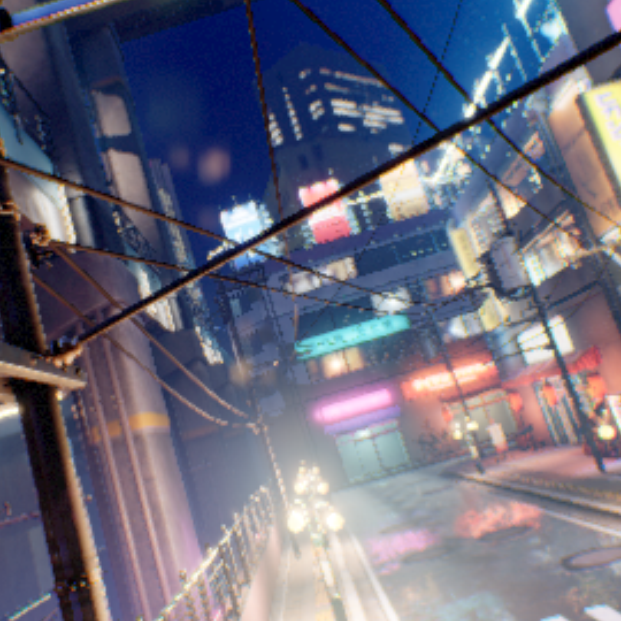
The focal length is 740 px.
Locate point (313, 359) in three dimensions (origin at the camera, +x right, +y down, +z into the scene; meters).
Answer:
(-0.12, 3.28, 50.58)

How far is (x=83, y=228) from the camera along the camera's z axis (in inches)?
711

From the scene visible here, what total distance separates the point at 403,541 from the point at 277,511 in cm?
708

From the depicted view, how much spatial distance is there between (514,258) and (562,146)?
13.4 ft

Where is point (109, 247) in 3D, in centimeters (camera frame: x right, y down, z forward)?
(-531, -166, 1854)

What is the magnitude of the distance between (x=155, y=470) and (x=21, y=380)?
47.4ft

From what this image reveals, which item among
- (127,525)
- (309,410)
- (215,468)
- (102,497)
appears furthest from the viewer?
(309,410)

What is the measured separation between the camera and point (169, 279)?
32218 millimetres

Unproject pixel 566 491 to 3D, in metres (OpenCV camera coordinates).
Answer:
(7.17, 5.14, 22.37)

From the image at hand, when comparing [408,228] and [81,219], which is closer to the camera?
[81,219]

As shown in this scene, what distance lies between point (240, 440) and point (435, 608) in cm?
3092

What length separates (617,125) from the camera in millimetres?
15422

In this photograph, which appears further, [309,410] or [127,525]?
[309,410]

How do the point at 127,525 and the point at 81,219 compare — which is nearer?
the point at 127,525

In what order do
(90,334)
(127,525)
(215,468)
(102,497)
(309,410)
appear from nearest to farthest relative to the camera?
(90,334) < (127,525) < (102,497) < (215,468) < (309,410)

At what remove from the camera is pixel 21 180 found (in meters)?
14.9

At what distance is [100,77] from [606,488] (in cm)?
2707

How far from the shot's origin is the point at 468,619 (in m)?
13.3

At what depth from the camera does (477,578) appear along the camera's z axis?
52.4 feet

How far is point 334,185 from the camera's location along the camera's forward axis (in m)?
53.9

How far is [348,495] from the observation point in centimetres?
4179

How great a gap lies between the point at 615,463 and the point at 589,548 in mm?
10010

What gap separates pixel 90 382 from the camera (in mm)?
17248
